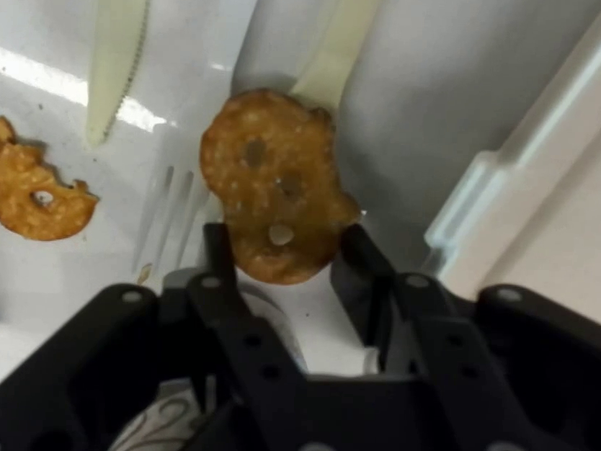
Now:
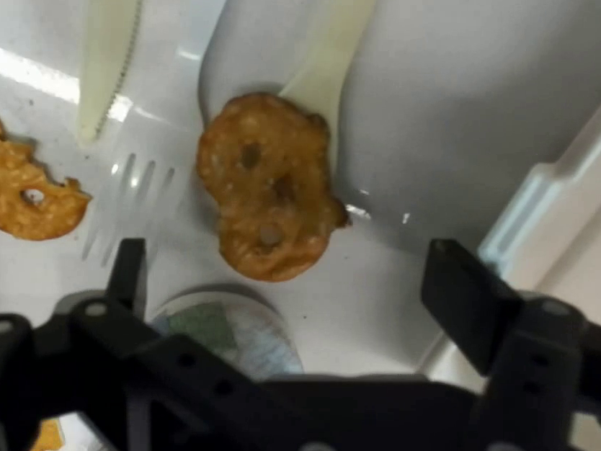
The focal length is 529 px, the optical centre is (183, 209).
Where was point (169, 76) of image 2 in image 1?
[175, 80]
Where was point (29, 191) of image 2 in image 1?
[38, 193]
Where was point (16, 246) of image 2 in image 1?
[26, 246]
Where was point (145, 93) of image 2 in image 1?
[152, 97]
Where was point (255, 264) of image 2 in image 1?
[265, 266]
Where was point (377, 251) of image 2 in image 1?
hidden
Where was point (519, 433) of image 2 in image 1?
on the gripper
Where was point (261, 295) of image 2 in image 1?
[269, 296]
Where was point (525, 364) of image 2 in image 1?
on the gripper
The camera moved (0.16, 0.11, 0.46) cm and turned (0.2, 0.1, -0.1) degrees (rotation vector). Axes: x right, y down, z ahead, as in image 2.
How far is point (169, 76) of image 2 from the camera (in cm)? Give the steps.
Match in image 1: (175, 80)
Lens distortion: small
Corrected for the turn = (175, 80) rotated by (-0.2, -0.1, 0.1) degrees = (174, 82)
Disparity in y = 82 − 76 = 6 px, too small to triangulate
Depth by eye ≈ 16.7 cm
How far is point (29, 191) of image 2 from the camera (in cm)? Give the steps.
Match in image 1: (38, 193)
Lens distortion: small
Corrected for the turn = (38, 193) rotated by (-0.2, -0.1, 0.1) degrees = (37, 195)
Disparity in x = 37 − 29 = 8 px, too small to triangulate
Depth by eye ≈ 18.5 cm
